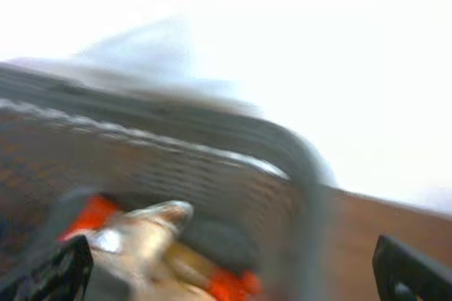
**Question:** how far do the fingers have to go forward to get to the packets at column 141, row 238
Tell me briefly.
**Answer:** Estimated 20.4 centimeters.

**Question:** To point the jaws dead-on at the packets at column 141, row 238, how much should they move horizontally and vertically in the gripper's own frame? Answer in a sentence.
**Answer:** Go 12.5 centimeters left and 18.5 centimeters down.

